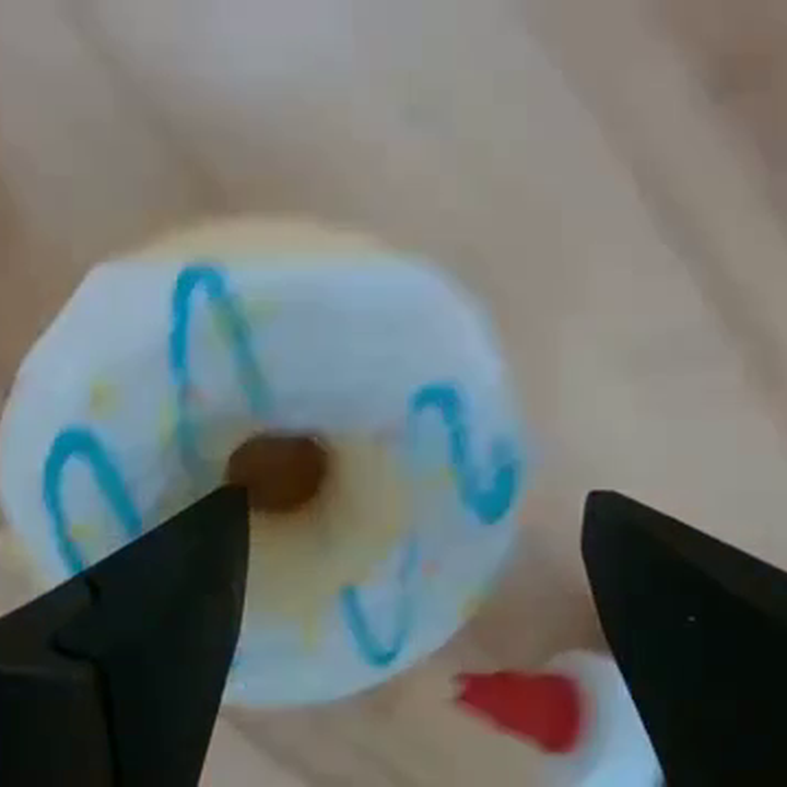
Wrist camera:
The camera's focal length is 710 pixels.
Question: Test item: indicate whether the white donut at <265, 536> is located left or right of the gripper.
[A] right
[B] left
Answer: [B]

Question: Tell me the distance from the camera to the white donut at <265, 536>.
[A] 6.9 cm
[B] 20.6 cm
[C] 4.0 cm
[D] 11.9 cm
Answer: [D]

